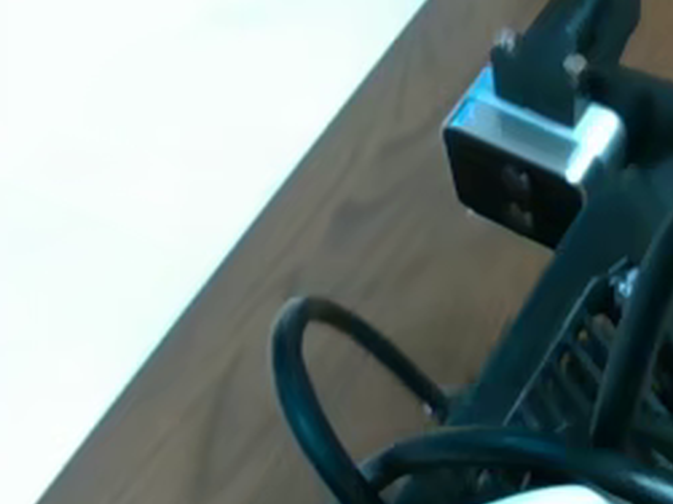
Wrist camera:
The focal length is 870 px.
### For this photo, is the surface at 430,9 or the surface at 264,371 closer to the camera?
the surface at 264,371

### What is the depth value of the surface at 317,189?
70.1 cm

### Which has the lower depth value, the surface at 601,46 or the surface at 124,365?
the surface at 601,46

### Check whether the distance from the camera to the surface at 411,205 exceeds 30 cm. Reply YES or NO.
YES

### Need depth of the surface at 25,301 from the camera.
55.6 cm

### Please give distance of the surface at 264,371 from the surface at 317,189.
17.3 cm

